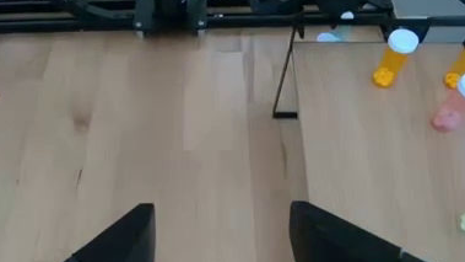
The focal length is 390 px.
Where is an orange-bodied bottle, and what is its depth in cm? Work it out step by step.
Pixel: (403, 39)
Edges: (375, 83), (410, 30)
Apparent size = sqrt((410 - 375)^2 + (83 - 30)^2) = 64 px
True size: about 6.2 cm
Distance = focal length * true size / apparent size = 390 * 6.2 / 64 = 37.8 cm
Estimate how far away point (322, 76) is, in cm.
43.5
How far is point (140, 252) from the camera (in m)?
0.08
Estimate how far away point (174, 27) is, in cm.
67.3
